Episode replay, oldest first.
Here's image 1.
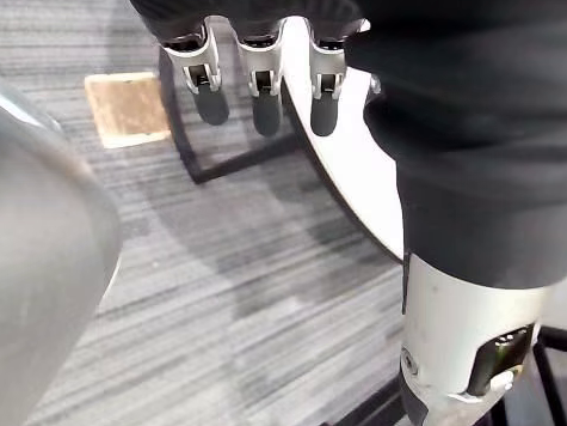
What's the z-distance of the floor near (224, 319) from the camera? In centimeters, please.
56.8 cm

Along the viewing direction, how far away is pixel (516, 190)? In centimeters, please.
5.4 cm

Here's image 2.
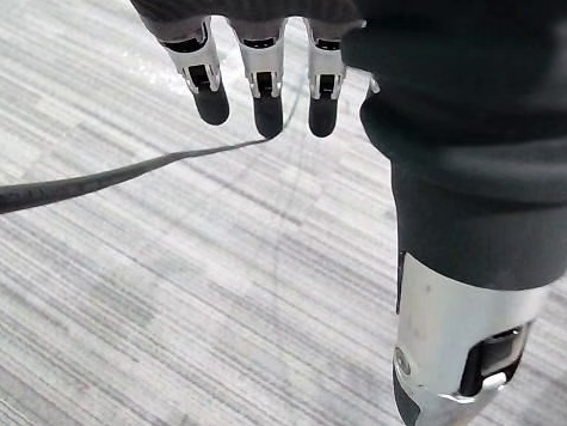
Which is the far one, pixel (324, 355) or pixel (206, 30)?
pixel (324, 355)

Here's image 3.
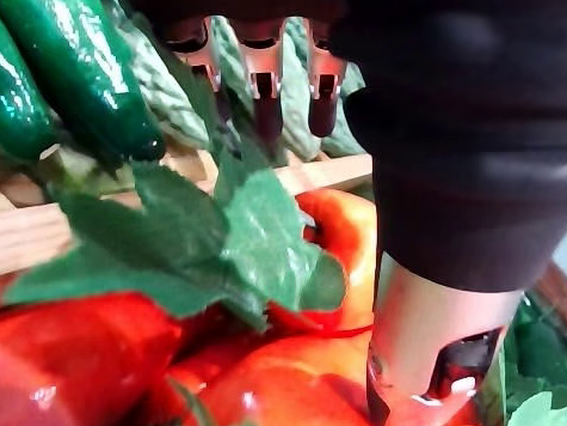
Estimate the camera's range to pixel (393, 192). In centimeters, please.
6.8 cm

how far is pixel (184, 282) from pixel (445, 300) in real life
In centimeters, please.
11.0 cm

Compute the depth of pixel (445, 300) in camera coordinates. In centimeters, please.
6.9 cm

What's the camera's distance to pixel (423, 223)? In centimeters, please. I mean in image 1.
6.8 cm

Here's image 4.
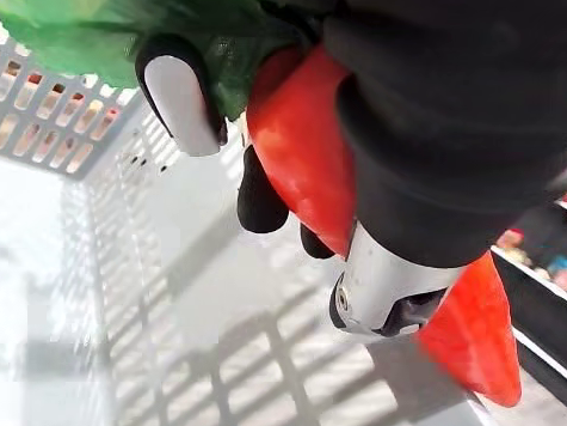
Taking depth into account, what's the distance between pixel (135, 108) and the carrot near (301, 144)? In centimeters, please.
28.7 cm

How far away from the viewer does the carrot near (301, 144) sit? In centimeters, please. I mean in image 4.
9.5 cm

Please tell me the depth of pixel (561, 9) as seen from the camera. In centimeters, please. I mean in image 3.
4.0 cm

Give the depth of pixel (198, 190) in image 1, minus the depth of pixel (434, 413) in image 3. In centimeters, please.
48.6 cm

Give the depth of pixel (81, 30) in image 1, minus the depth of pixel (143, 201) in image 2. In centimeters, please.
-8.2 cm

